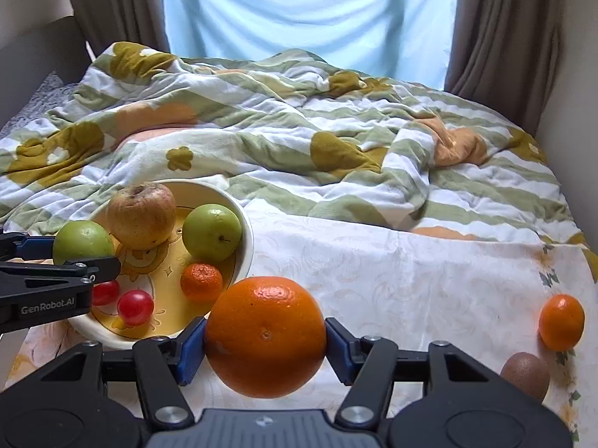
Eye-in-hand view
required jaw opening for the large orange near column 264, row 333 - 48 mm
